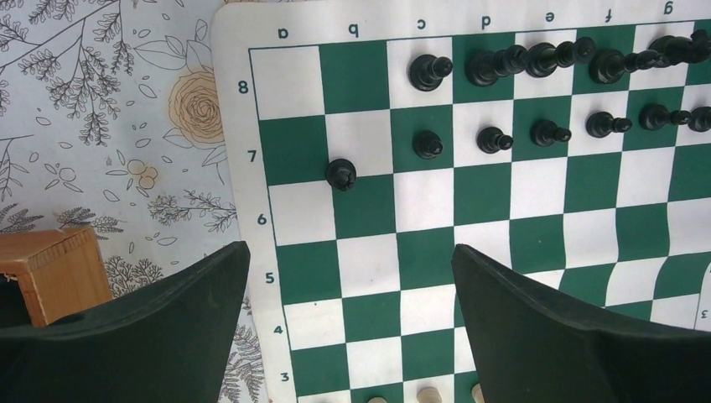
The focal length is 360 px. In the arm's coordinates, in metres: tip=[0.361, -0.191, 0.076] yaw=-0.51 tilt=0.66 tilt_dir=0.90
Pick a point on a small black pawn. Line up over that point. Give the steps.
Small black pawn: at (495, 142)
Where the gripper would land: (339, 211)
Offset right in the image ~ 0.087 m
Offset up in the image ~ 0.042 m
Image right, in the arm's axes = (cos(yaw), sin(yaw)) = (cos(-0.51), sin(-0.51)) = (0.873, -0.488)
Image up, in the arm's axes = (-sin(yaw), cos(yaw)) = (0.488, 0.873)
Move = offset right * image right + offset up * image up = 0.087 * (0.873, -0.488) + 0.042 * (0.488, 0.873) = (0.096, -0.006) m
New position = tip + move = (0.361, -0.191) + (0.096, -0.006) = (0.457, -0.197) m
Length of the move = sqrt(0.096**2 + (-0.006)**2) = 0.096 m
Lined up before moving (within 0.02 m)? 0.096 >= 0.02, so no
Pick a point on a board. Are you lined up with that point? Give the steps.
Board: at (583, 210)
Where the gripper would land: (339, 211)
Offset right in the image ~ 0.159 m
Offset up in the image ~ -0.002 m
Image right, in the arm's axes = (cos(yaw), sin(yaw)) = (cos(-0.51), sin(-0.51)) = (0.873, -0.488)
Image up, in the arm's axes = (-sin(yaw), cos(yaw)) = (0.488, 0.873)
Move = offset right * image right + offset up * image up = 0.159 * (0.873, -0.488) + (-0.002) * (0.488, 0.873) = (0.138, -0.079) m
New position = tip + move = (0.361, -0.191) + (0.138, -0.079) = (0.499, -0.270) m
Length of the move = sqrt(0.138**2 + (-0.079)**2) = 0.159 m
Lined up (within 0.02 m)? 0.159 >= 0.02, so no
